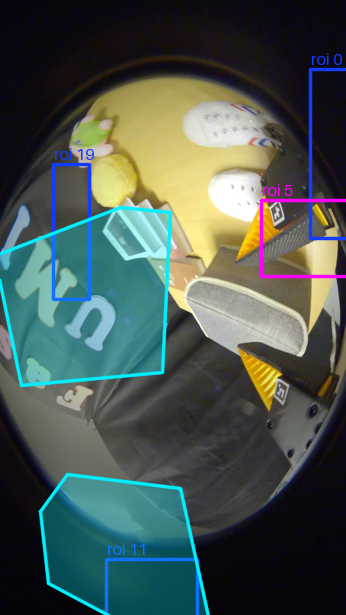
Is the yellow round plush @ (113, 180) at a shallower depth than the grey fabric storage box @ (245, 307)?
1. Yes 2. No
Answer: 2.
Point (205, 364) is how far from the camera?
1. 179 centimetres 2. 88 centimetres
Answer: 2.
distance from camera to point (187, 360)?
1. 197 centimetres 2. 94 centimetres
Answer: 2.
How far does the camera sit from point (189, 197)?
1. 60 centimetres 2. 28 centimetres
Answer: 2.
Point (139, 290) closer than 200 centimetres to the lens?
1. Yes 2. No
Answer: 1.
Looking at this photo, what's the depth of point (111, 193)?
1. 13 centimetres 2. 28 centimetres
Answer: 2.
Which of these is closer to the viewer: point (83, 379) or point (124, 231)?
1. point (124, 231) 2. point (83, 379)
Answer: 1.
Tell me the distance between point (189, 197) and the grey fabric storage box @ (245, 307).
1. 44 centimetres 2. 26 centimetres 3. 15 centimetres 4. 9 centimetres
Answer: 2.
